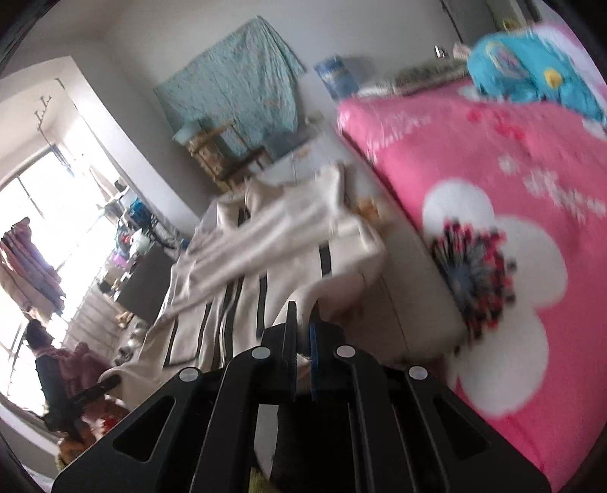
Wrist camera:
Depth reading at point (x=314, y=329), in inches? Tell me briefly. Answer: The depth of point (x=314, y=329) is 3.8 inches.
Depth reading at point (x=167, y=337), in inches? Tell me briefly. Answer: The depth of point (x=167, y=337) is 10.7 inches.
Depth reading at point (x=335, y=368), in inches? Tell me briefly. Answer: The depth of point (x=335, y=368) is 3.0 inches.
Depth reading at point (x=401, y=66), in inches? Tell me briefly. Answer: The depth of point (x=401, y=66) is 57.9 inches.
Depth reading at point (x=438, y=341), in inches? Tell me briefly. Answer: The depth of point (x=438, y=341) is 6.4 inches.
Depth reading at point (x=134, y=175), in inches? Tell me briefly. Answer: The depth of point (x=134, y=175) is 61.5 inches.
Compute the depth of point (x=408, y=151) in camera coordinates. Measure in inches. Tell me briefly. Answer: In this image, the depth of point (x=408, y=151) is roughly 13.2 inches.
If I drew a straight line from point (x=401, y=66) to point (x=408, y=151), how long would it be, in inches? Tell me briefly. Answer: The distance of point (x=401, y=66) from point (x=408, y=151) is about 79.5 inches.
